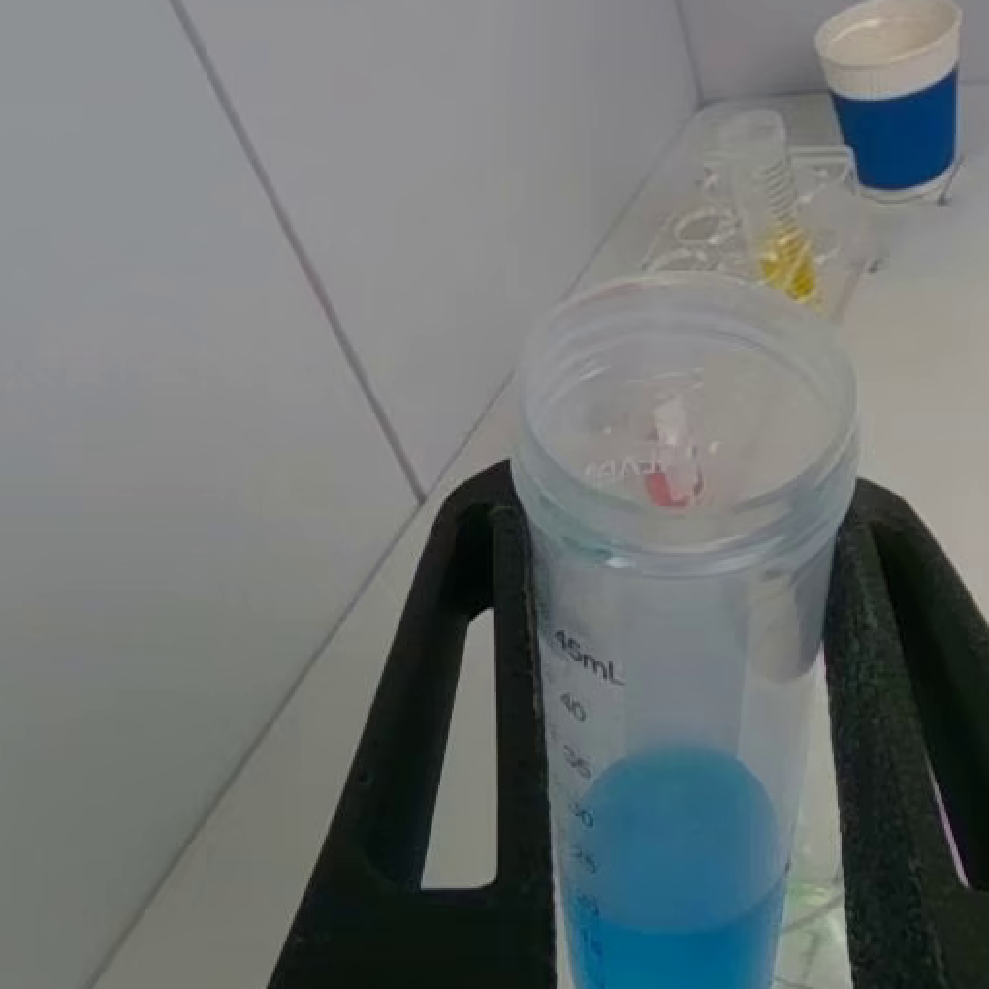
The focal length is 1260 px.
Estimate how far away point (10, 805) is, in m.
0.444
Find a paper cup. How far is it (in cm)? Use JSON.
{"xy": [885, 45], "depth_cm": 68.5}
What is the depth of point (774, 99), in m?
0.836
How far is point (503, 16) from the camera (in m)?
0.634
